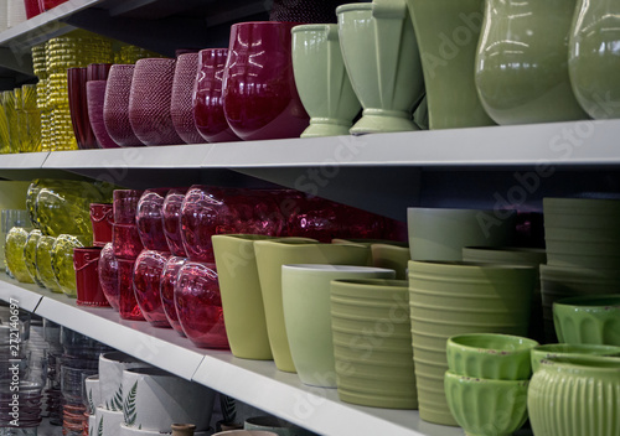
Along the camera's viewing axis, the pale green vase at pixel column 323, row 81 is 190 cm out.
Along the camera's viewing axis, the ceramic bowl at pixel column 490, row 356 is 153 cm out.
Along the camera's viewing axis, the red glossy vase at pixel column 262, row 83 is 204 cm out.
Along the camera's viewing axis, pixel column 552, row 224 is 170 cm out.
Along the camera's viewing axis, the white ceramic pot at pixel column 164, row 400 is 235 cm out.
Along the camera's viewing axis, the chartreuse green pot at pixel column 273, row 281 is 194 cm out.
